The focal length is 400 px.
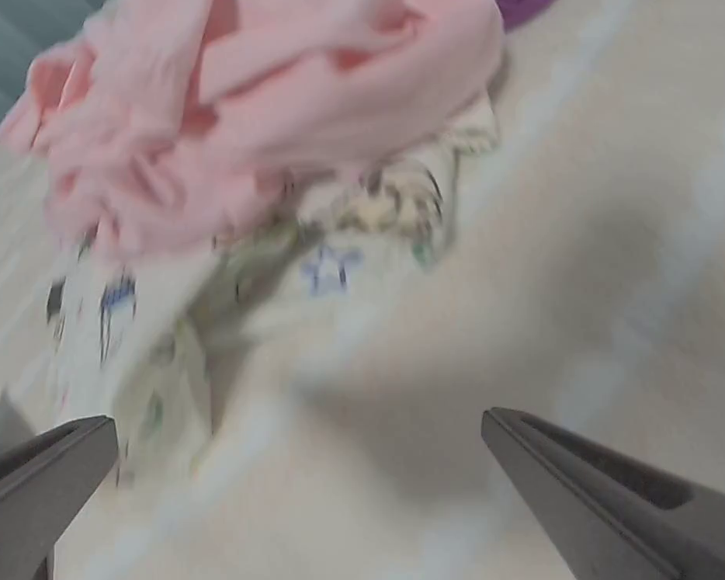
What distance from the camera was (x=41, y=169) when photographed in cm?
36.9

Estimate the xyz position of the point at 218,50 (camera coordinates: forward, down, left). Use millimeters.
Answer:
(100, -71, 41)

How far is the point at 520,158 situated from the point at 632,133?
45 mm

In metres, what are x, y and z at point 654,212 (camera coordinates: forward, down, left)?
(0.124, -0.023, -0.102)

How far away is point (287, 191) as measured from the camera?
0.470ft

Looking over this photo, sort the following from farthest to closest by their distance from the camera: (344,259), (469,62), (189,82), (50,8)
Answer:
(50,8) → (344,259) → (469,62) → (189,82)

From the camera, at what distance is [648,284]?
119 millimetres

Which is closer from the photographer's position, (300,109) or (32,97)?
(300,109)

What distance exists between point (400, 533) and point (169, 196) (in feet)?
0.439

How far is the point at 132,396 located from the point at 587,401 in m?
0.143

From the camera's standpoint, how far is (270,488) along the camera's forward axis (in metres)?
0.143

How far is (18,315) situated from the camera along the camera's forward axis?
0.851ft

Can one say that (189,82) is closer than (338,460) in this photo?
Yes

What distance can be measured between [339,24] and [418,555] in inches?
6.31

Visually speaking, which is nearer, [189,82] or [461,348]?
[189,82]

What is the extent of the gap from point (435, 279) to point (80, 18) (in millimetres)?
1431

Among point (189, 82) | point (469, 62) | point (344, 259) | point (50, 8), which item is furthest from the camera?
point (50, 8)

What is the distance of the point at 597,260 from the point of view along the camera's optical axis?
0.421 ft

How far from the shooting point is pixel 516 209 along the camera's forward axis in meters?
0.146

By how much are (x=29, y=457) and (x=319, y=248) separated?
0.127 m

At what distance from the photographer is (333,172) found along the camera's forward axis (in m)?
0.143

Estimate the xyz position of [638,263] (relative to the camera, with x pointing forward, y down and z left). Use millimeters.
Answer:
(122, -6, -91)

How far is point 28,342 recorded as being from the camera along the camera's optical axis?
238mm
